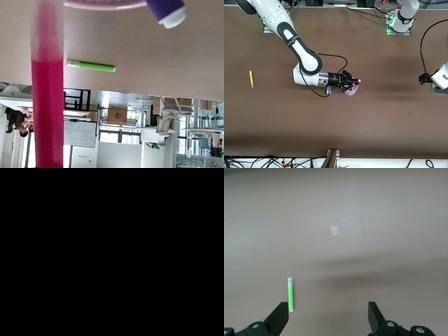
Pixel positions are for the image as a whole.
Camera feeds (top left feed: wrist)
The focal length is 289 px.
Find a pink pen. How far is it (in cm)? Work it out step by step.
Location: (47, 88)
Endpoints: (33, 107), (63, 107)
Apparent size = 63 − 33 = 30 px
Actual size ≈ 1.4 cm
Distance = focal length × actual size / apparent size = 289 × 1.4 / 30 = 13.5 cm
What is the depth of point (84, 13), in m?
0.426
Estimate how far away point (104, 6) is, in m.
0.182
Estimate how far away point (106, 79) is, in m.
0.951
